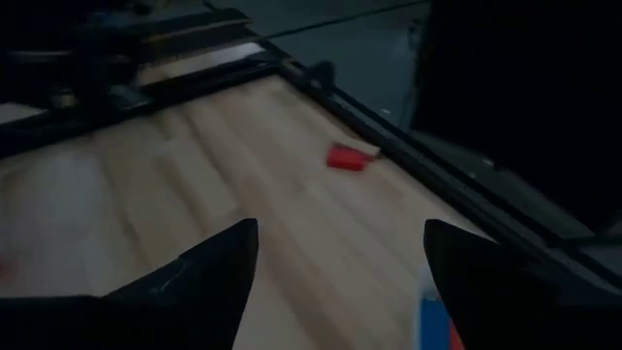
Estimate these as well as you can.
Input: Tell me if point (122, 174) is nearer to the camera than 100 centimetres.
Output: yes
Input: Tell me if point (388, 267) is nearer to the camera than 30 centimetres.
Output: no
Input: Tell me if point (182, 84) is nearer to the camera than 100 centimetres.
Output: yes
